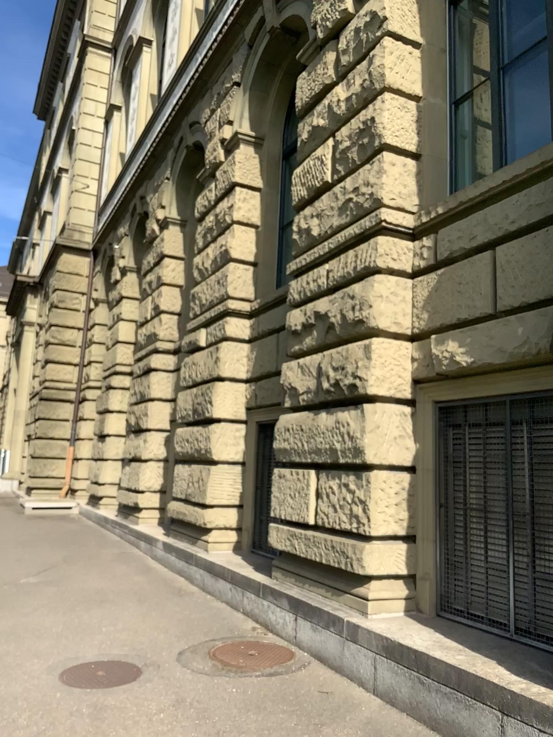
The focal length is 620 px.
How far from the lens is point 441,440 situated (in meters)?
4.65

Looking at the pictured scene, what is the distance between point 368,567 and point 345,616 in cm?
38

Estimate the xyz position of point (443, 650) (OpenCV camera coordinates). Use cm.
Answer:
(99, 171, 364)

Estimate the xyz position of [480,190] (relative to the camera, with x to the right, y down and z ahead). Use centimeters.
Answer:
(143, -118, 429)

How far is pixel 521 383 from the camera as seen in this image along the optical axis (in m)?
3.98

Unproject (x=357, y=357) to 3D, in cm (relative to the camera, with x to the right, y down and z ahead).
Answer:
(64, -3, 488)

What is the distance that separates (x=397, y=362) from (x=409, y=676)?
2.16 m

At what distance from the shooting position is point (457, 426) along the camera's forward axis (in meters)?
4.55

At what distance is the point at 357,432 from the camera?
4.75 metres

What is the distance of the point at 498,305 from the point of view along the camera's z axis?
13.3 ft

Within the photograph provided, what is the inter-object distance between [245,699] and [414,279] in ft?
10.5

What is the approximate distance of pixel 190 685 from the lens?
12.7ft

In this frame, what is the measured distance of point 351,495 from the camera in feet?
15.5

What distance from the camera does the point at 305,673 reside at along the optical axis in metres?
4.15

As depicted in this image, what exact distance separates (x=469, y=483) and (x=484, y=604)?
31.8 inches

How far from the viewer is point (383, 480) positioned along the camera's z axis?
4.53m
